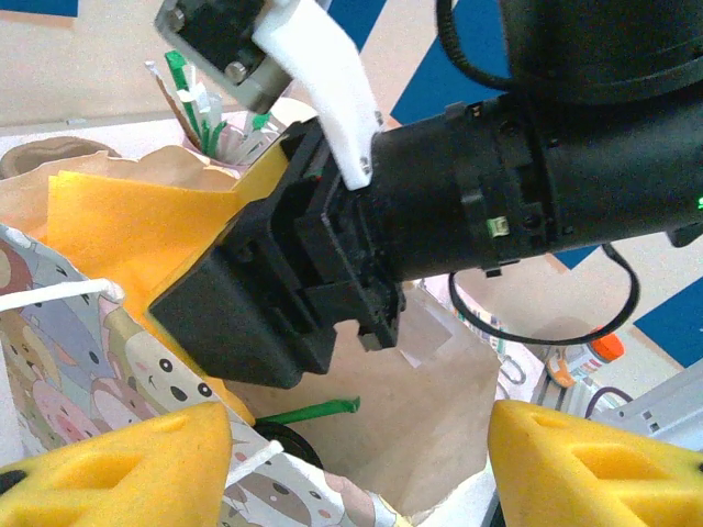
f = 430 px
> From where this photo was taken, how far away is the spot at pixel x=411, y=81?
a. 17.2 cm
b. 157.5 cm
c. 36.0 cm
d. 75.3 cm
d. 75.3 cm
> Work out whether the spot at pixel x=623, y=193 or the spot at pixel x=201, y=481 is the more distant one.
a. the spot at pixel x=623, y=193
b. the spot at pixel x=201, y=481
a. the spot at pixel x=623, y=193
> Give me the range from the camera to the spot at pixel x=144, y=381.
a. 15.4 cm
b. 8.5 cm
a. 15.4 cm
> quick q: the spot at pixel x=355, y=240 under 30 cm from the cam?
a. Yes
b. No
a. Yes
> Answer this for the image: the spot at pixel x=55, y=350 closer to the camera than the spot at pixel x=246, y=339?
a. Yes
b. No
b. No
